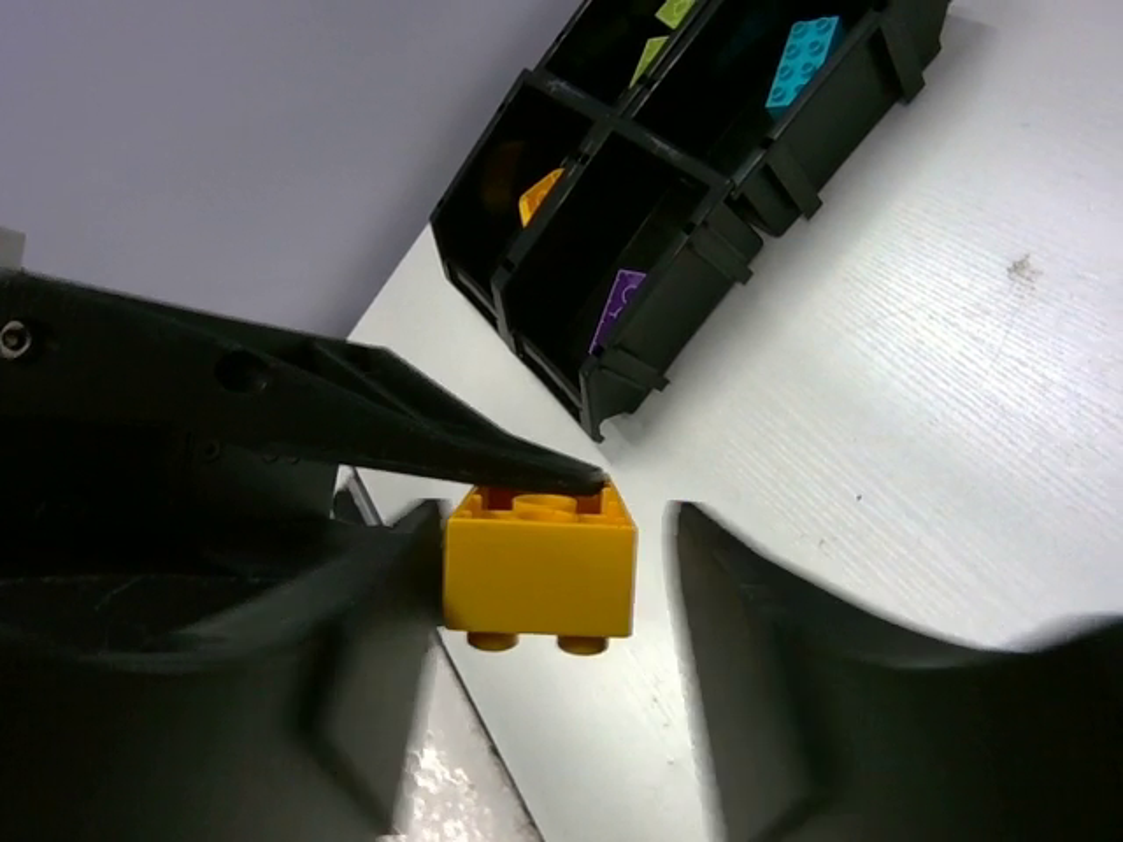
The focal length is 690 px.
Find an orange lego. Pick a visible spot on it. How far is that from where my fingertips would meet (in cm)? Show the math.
Where the fingertips would meet: at (555, 515), depth ≈ 14.9 cm
Orange lego: at (536, 562), depth ≈ 11.8 cm
Ahead = object depth − fingertip depth = 11.8 − 14.9 = -3.1 cm
Right of the fingertips ≈ -0.3 cm
Down from the fingertips ≈ 0.4 cm
Total distance = √(ahead² + right² + down²) = √((-3.1)² + (-0.3)² + 0.4²) = 3.1 cm
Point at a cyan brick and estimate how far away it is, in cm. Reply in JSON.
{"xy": [813, 39], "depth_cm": 44.5}
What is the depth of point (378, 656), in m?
0.097
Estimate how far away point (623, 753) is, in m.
0.423
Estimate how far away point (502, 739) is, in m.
0.481
